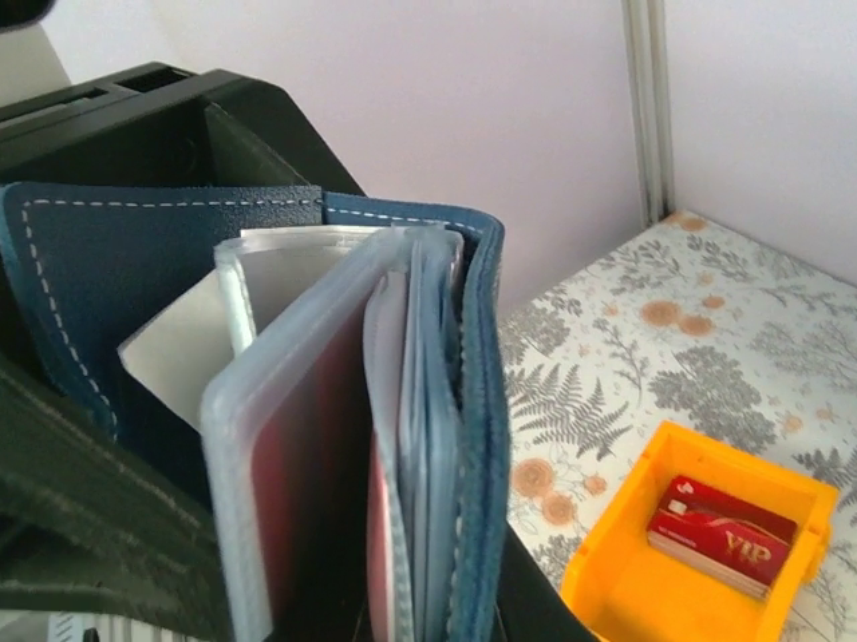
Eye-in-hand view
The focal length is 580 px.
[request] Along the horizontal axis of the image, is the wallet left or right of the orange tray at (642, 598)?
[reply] left
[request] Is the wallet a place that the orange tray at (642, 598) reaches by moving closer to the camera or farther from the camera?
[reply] closer
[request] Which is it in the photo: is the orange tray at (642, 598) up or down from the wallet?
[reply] down
